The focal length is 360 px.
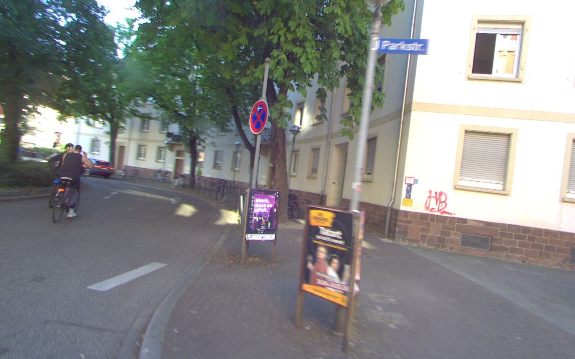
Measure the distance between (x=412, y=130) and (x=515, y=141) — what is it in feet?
8.93

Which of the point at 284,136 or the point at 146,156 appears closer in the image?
the point at 284,136

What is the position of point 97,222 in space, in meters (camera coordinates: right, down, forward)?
(-4.46, 0.98, 8.59)

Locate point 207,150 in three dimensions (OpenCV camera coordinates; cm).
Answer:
(-767, -266, 3479)

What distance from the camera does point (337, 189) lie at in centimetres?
1808

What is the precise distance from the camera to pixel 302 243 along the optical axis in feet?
29.2

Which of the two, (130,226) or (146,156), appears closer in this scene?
(130,226)

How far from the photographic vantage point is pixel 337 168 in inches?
712

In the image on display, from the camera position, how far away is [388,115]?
1239 cm

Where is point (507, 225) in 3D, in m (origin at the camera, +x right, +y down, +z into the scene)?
(6.03, 1.23, 9.78)

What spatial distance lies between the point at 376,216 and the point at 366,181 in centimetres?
196

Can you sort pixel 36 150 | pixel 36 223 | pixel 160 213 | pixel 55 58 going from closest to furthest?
pixel 36 223 < pixel 160 213 < pixel 55 58 < pixel 36 150

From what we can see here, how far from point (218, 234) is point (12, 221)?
14.0 feet

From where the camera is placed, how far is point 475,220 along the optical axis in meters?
10.00

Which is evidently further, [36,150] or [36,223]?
[36,150]

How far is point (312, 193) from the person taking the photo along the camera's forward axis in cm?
2018

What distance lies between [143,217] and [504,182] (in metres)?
10.2

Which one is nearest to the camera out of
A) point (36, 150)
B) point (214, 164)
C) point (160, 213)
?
point (160, 213)

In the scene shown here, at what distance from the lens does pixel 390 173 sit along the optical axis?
1171cm

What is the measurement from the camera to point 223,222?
1167cm

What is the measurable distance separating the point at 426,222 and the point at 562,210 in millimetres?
3496

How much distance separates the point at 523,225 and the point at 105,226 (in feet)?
34.9

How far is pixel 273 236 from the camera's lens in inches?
254
